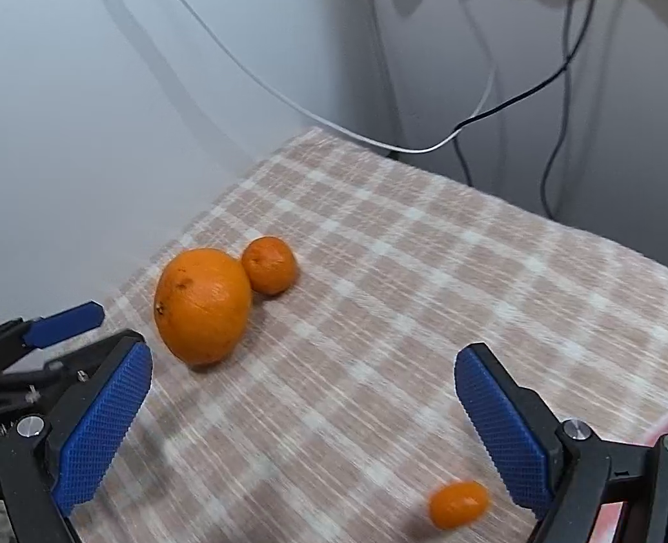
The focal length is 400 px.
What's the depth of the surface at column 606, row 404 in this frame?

About 17.0 centimetres.

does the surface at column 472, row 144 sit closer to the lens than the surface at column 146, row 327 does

No.

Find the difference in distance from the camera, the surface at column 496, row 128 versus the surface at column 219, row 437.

About 19.0 centimetres.

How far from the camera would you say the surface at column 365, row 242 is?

About 28.2 centimetres.

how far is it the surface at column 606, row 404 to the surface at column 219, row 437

About 22.2 centimetres.

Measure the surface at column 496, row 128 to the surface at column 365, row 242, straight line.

About 25.0 centimetres.

